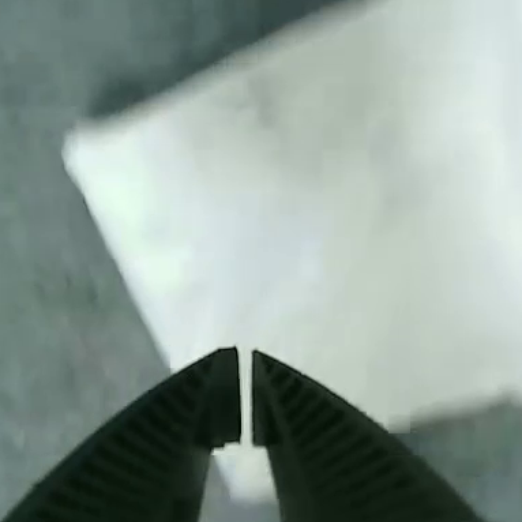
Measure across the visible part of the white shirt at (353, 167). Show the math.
Actual size: about 15.4 cm
Edge pixels: (328, 9), (396, 427)
Apparent size = sqrt((396 - 328)^2 + (427 - 9)^2) = 423 px
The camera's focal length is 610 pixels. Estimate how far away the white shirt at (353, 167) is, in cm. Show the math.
Depth = focal length * actual size / apparent size = 610 * 15.4 / 423 = 22.2 cm
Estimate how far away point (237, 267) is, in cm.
22.3
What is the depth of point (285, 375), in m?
0.123
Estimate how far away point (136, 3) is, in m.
0.206
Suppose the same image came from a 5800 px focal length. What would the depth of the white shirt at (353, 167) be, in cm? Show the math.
Depth = focal length * actual size / apparent size = 5800 * 15.4 / 423 = 211.2 cm
